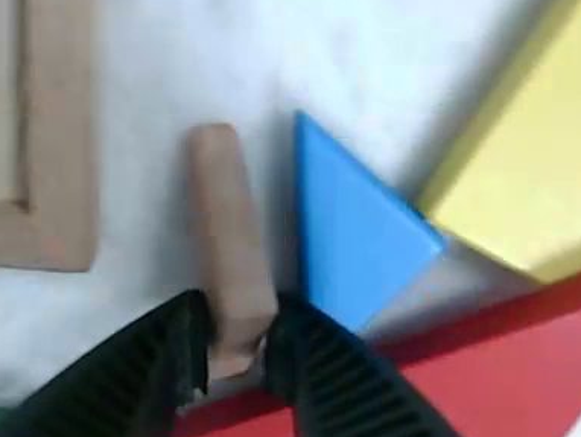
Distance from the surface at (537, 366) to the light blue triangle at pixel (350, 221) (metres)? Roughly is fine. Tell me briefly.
It's about 0.04 m.

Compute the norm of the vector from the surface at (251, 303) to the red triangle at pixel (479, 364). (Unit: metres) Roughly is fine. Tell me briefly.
It comes to 0.04 m.

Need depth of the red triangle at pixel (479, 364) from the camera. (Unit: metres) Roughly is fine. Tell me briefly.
That's 0.13 m.

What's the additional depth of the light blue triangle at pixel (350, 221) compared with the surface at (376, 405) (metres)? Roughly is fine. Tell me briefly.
About 0.02 m.

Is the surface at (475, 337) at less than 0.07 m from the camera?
No.

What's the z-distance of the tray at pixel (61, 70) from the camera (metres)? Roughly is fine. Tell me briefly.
0.12 m from the camera.

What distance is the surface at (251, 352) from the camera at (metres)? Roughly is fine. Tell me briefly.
0.13 m or so.

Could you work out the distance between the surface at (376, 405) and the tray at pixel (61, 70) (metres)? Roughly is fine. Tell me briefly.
0.08 m

